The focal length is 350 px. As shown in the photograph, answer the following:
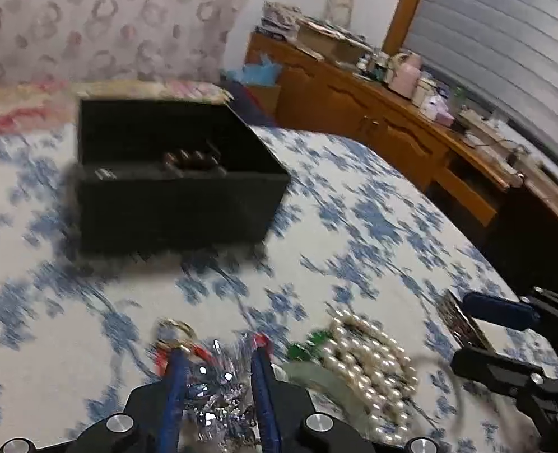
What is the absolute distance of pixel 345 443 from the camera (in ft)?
0.22

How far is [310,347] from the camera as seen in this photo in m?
0.18

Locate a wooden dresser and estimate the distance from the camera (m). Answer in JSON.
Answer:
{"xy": [415, 136], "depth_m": 1.341}

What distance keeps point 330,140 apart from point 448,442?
16.02 inches

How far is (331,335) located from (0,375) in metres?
0.18

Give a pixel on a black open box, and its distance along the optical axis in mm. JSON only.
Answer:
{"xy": [176, 187], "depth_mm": 178}

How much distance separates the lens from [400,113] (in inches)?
54.44

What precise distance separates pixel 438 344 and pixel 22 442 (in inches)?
10.15

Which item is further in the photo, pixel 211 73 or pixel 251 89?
pixel 211 73

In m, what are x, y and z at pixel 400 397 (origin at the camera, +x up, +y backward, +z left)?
(-0.095, -0.174, -0.075)

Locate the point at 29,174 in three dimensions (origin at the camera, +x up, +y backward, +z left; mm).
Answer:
(48, -221, 194)

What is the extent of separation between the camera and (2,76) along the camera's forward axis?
130.6cm

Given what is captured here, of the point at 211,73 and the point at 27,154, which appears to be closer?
the point at 27,154

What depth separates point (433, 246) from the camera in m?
0.34

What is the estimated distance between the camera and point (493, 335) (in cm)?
26.8

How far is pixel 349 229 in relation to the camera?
1.001 ft

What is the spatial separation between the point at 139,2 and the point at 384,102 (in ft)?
4.62

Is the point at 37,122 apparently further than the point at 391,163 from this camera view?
No

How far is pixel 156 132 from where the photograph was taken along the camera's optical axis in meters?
0.27
